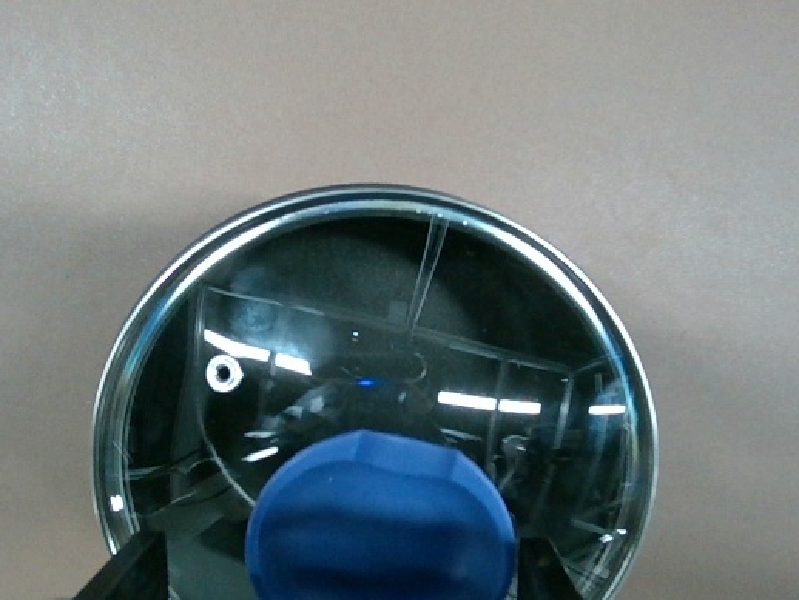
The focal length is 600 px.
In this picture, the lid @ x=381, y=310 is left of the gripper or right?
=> The lateral correction needed for the lid @ x=381, y=310 is to the right.
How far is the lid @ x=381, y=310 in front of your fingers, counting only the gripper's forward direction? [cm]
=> Only counting the approach direction, the lid @ x=381, y=310 is forward of the fingertip plane by 5.1 cm.
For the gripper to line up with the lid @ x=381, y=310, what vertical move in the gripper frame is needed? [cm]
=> In the end effector frame, the vertical misalignment between the approach axis and the lid @ x=381, y=310 is 7.0 cm up.
